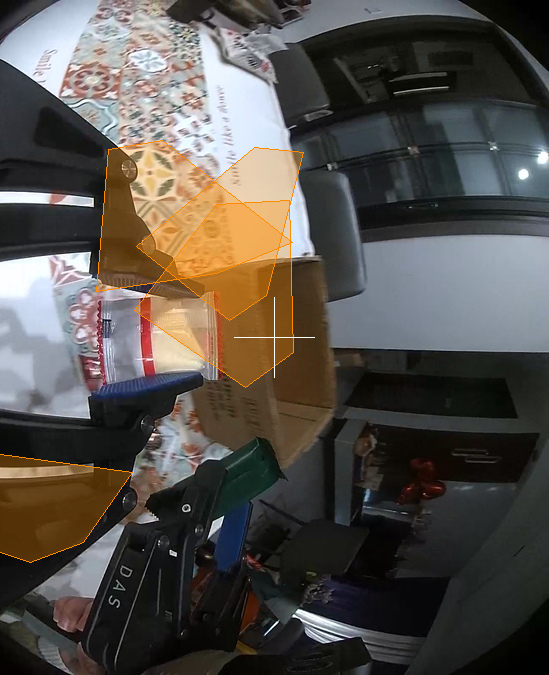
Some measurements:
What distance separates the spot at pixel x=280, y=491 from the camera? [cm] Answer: 179.8
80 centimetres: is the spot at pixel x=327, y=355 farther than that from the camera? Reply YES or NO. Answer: NO
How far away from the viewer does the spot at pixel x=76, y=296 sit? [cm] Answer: 22.6
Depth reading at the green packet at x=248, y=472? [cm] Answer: 14.4
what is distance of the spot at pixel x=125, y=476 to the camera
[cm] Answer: 6.6
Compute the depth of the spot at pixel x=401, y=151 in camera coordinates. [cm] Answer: 99.7
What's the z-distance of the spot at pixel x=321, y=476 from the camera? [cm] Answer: 243.0
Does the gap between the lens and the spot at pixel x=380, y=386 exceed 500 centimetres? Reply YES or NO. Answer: NO
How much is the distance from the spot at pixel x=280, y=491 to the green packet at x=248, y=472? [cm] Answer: 203.0
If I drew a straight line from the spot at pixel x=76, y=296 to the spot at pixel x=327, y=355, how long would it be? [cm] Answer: 32.7
